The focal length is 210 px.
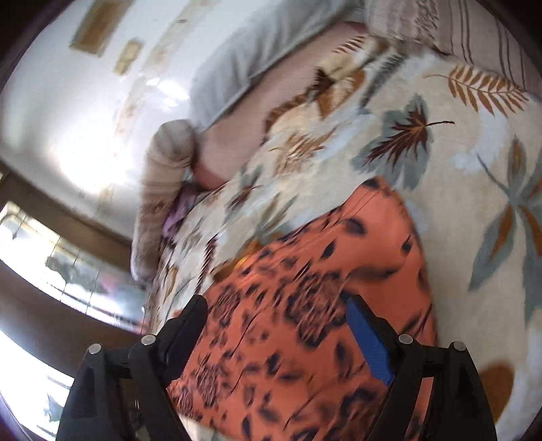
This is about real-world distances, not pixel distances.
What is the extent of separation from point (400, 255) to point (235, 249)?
0.312 m

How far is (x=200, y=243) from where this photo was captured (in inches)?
22.40

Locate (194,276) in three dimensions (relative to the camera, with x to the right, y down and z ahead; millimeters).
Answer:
(-209, 100, 514)

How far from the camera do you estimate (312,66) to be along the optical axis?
0.378 meters

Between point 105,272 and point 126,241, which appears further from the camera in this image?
point 126,241

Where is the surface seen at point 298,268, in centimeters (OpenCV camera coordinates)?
(2.6, 3.2, 22.4)

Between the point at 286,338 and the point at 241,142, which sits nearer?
the point at 286,338

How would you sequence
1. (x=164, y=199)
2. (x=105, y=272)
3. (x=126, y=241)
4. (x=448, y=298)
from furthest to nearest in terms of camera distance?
(x=126, y=241) > (x=105, y=272) > (x=164, y=199) > (x=448, y=298)

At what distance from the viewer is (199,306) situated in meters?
0.100

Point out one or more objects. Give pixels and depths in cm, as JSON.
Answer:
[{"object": "cloth", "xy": [305, 305], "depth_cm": 18.9}]

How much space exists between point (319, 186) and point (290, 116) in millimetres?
272

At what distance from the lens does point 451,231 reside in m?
0.127

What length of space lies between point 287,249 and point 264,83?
453mm

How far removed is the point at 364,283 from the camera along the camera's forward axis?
15.3cm

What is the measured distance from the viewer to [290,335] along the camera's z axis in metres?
0.185

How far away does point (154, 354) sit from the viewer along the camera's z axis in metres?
0.063

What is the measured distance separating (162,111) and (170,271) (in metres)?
0.680

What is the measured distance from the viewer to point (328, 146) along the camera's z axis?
310 mm
